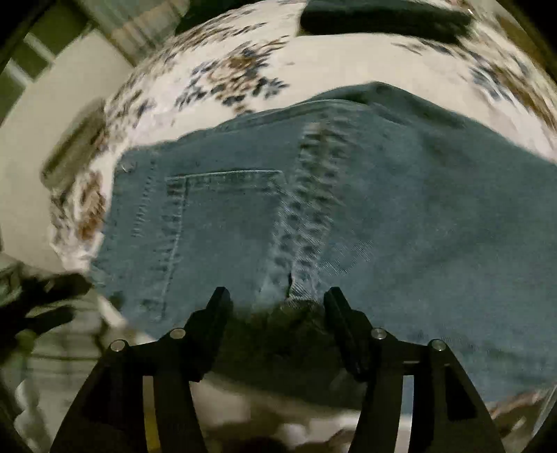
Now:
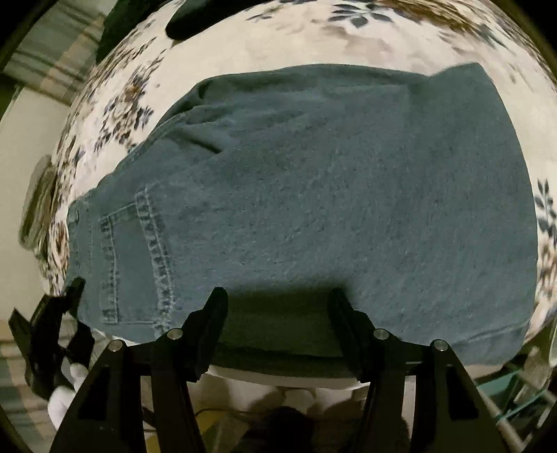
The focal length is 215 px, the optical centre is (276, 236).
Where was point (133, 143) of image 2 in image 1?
[249, 109]
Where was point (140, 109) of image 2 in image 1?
[263, 78]
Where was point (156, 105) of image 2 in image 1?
[292, 81]
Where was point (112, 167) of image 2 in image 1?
[210, 124]
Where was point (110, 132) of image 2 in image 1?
[205, 91]
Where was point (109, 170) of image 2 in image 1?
[205, 126]
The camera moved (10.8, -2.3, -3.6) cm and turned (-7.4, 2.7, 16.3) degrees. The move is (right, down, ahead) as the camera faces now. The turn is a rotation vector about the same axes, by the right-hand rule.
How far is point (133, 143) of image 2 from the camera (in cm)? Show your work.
Match in image 1: (249, 109)
Lens distortion: too large to triangulate
Depth ≈ 21.1 cm
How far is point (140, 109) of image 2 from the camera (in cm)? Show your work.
Match in image 1: (263, 78)
Lens distortion: too large to triangulate
Depth ≈ 21.6 cm
